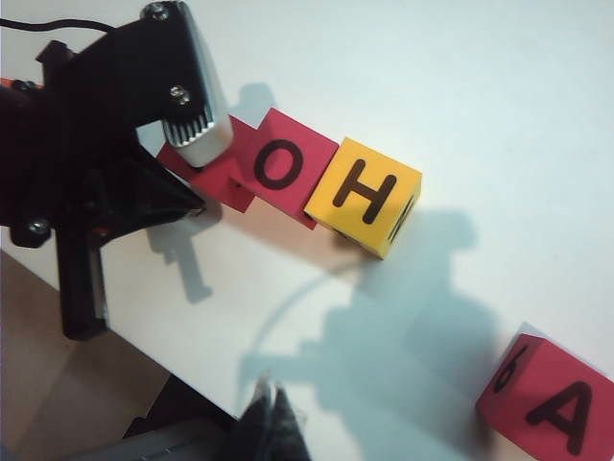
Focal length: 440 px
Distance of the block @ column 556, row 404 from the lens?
~0.208 metres.
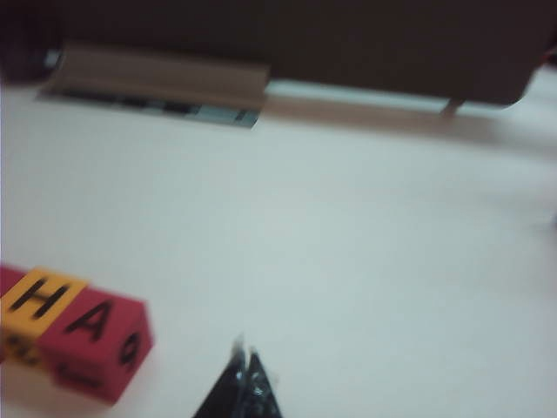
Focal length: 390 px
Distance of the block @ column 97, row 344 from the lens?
~0.257 metres.
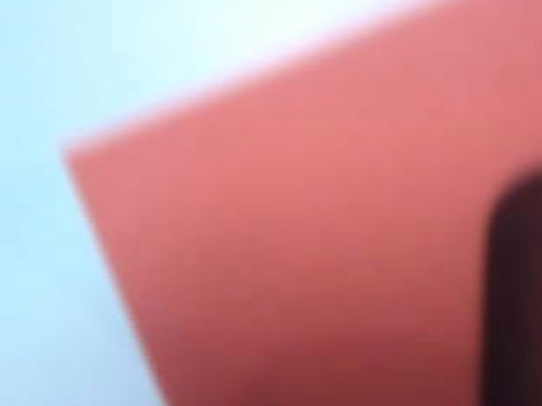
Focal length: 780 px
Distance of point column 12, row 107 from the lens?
~0.115 metres.
